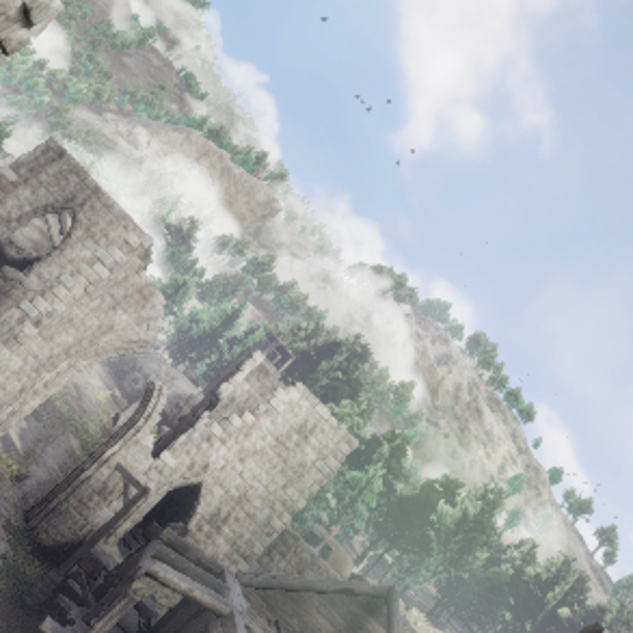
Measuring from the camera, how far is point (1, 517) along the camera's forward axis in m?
29.5

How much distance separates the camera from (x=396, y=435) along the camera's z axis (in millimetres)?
82311

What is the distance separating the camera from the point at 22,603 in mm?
25917

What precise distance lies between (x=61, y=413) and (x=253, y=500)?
61.4ft

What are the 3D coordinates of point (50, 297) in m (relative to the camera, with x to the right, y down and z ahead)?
(-10.38, -1.11, 30.82)

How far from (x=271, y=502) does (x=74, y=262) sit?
13234mm

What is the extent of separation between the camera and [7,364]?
100 ft

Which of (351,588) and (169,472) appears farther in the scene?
(169,472)

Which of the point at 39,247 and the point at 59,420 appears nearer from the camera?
the point at 39,247

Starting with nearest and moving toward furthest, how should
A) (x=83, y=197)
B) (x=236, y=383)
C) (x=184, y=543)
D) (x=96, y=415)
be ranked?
1. (x=184, y=543)
2. (x=83, y=197)
3. (x=236, y=383)
4. (x=96, y=415)

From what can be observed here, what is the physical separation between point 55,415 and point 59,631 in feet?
84.0

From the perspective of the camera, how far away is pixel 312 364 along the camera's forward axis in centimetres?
8053

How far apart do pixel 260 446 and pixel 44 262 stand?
38.9ft

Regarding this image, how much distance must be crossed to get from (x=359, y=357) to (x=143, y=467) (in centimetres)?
4968

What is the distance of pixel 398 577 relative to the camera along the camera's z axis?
77.2 m

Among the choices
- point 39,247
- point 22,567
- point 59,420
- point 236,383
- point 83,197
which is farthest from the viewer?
point 59,420

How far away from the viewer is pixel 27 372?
101 feet

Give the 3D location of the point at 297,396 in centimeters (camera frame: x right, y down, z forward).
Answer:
(-56, 340, 3315)

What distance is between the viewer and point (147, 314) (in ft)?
105

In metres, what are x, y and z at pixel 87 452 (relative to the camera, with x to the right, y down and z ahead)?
(-12.54, 7.33, 44.75)

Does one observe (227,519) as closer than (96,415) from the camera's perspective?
Yes

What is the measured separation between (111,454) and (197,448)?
3.33 meters

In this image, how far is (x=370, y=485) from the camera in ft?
259
